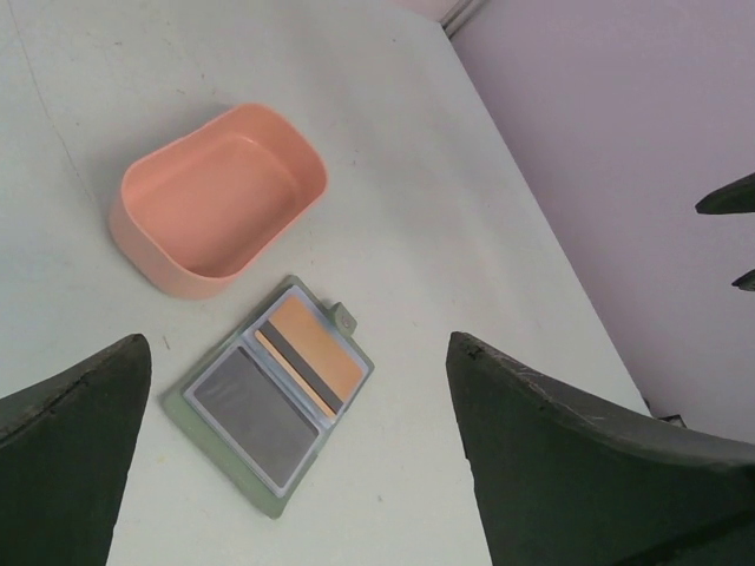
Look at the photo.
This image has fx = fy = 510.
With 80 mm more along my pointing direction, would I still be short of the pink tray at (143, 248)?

yes

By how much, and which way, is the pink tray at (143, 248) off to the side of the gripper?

9.9 cm left

